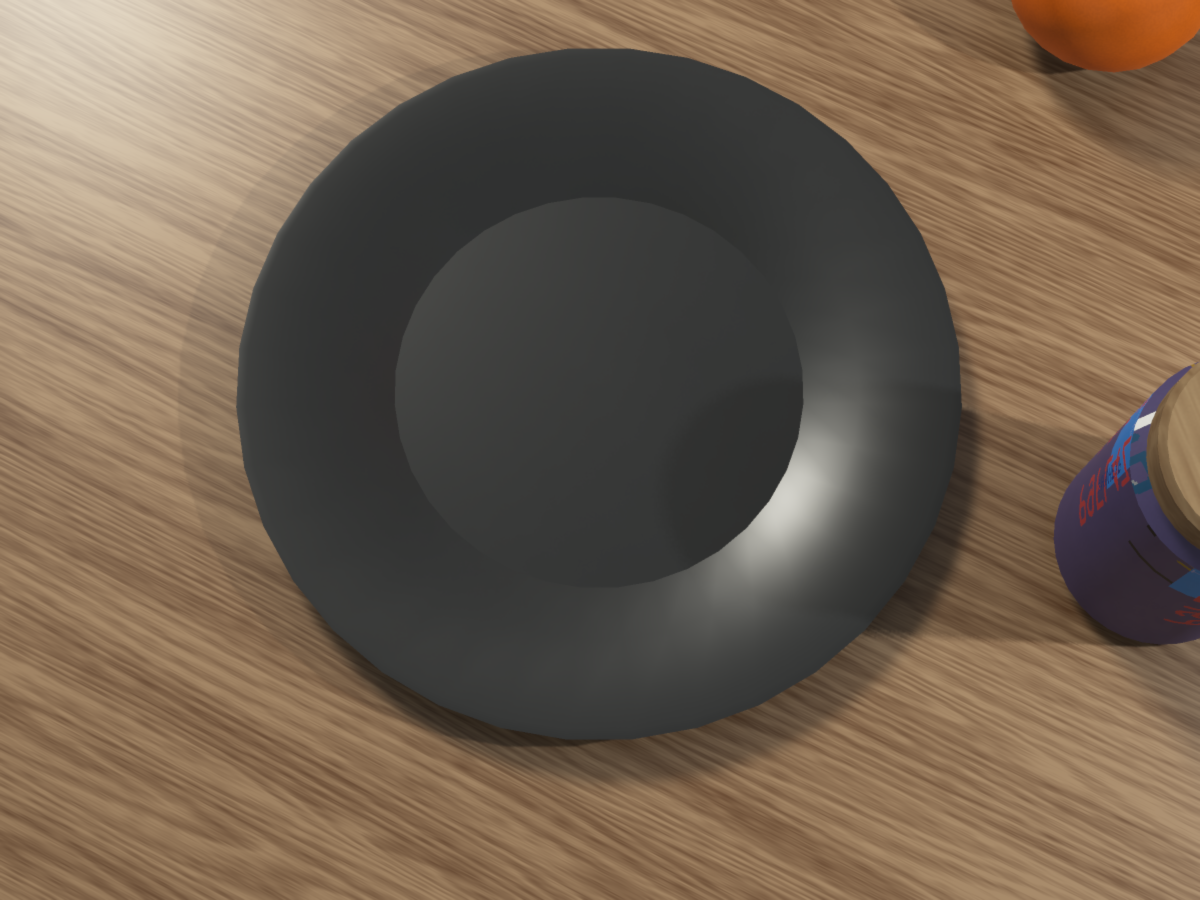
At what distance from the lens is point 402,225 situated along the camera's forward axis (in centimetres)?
63.4

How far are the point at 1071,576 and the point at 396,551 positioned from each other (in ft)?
0.687

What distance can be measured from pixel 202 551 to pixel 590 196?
17.2 centimetres

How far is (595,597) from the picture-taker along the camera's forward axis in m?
0.606

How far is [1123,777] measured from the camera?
0.597m

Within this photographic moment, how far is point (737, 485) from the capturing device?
0.617 meters

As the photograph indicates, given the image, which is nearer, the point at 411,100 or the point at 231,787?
the point at 231,787

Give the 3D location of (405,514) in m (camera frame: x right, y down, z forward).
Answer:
(-0.061, 0.020, 0.612)

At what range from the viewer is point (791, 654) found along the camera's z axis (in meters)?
0.592

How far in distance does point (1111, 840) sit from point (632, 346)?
0.214 meters

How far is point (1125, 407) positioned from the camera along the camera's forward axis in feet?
2.061

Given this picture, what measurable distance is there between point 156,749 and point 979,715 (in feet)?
0.837

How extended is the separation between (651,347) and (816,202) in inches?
2.85

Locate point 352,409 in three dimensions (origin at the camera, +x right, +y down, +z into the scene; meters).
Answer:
(-0.079, -0.013, 0.619)

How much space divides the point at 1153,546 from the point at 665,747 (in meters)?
0.163

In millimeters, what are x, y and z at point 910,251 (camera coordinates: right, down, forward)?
(100, -64, 627)

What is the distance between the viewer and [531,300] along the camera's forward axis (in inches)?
24.95

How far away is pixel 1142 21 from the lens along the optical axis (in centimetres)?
61.1

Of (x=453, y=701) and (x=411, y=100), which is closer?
(x=453, y=701)

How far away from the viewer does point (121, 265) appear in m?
0.641
